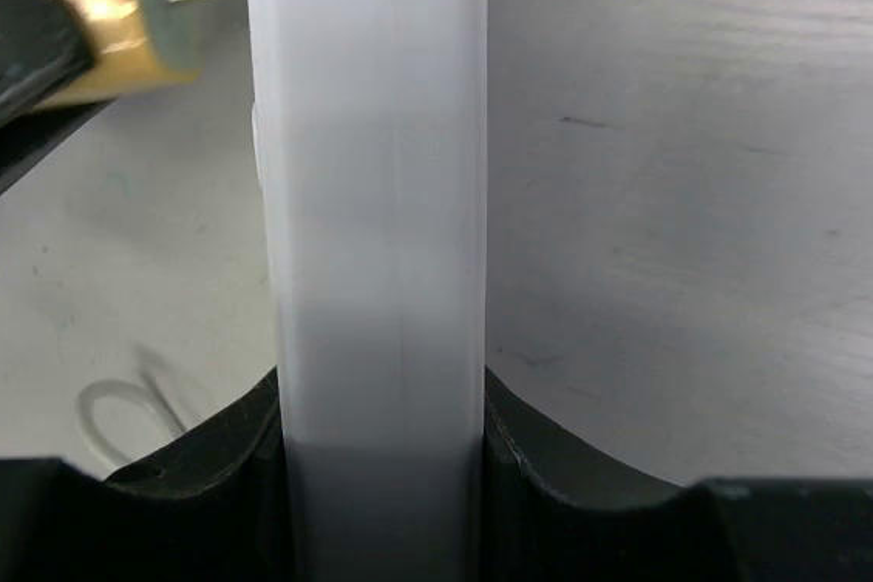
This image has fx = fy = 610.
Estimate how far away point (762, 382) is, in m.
0.126
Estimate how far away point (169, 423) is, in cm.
24.2
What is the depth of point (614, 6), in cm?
12.3
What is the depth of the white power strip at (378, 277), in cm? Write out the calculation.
True span ~ 2.9 cm
Edge pixels: (271, 277), (484, 277)
Span in the image = 484 - 271 = 213 px
Depth = focal length * true span / span in the image = 610 * 2.9 / 213 = 8.3 cm
